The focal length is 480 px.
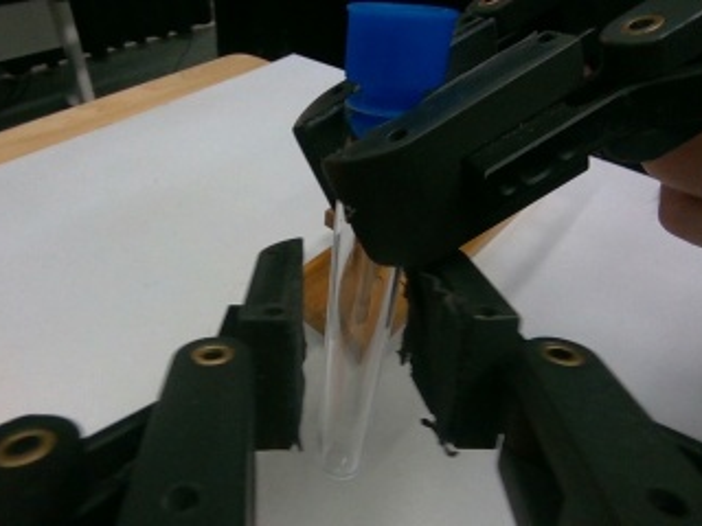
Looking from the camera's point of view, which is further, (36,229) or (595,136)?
(36,229)

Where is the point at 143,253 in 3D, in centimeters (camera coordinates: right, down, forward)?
(-13.9, -0.7, 30.9)

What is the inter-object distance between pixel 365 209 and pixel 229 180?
326mm

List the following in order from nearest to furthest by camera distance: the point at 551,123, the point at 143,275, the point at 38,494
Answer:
the point at 38,494
the point at 551,123
the point at 143,275

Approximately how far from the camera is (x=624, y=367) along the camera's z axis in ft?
0.920

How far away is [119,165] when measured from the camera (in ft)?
1.257

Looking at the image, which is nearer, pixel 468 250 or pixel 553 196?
pixel 468 250

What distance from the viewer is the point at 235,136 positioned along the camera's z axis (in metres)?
0.435

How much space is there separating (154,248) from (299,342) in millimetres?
265

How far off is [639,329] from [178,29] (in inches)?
103.12

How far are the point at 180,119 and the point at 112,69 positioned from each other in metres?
1.966

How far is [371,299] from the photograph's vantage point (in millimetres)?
98

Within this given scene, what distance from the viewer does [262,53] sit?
1.388m

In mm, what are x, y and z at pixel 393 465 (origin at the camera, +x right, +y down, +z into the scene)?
(19, 94, 222)

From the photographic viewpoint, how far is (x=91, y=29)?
78.60 inches

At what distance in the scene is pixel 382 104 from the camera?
0.078 meters

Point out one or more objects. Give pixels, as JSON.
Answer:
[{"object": "clear test tube", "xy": [354, 419]}]

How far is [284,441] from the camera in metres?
0.081
